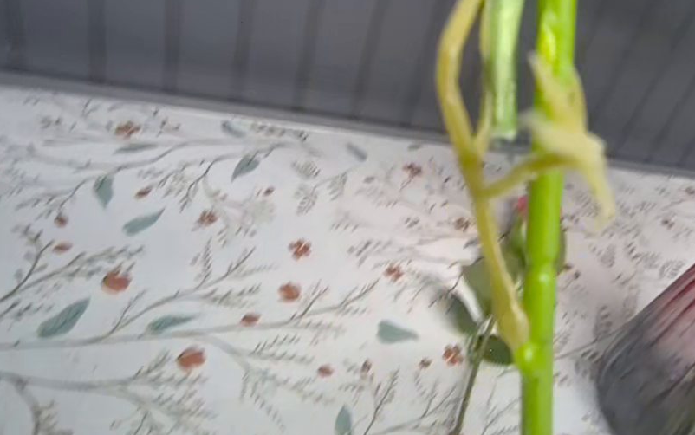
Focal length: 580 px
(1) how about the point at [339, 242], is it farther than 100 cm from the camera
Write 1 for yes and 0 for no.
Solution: 0
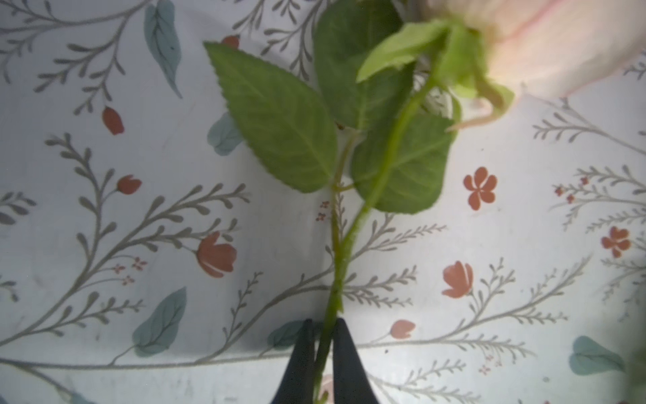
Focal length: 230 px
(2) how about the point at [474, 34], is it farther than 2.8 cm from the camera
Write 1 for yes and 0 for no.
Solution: 1
